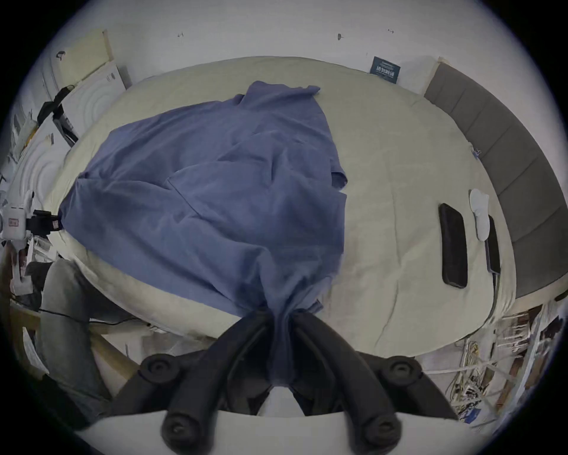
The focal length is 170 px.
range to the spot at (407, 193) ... 22.4 cm.
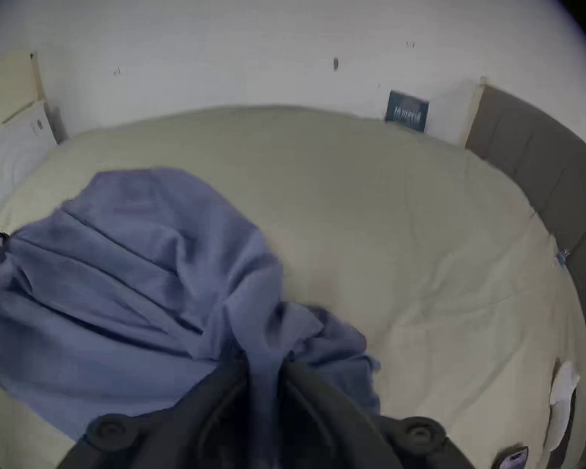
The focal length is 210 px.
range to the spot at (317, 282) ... 19.3 cm.
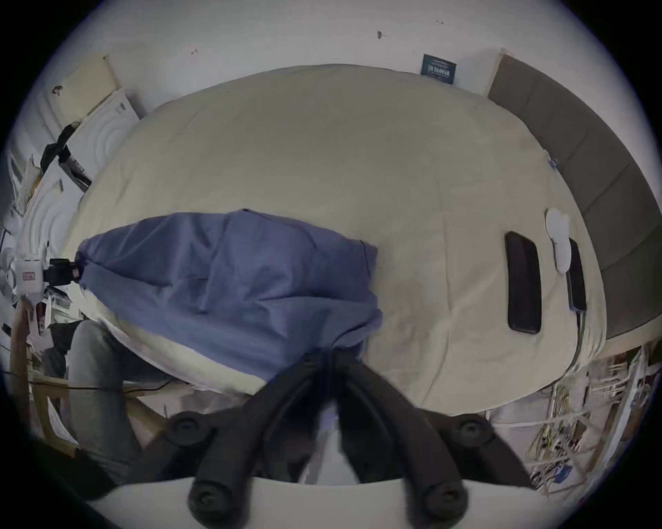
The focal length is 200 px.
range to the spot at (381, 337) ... 18.4 cm.
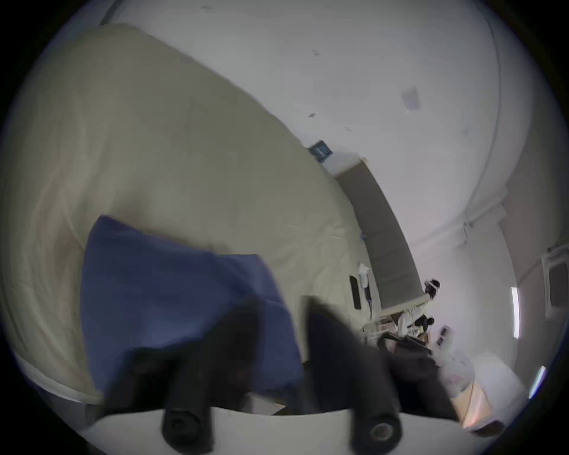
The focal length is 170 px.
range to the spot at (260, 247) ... 32.2 cm.
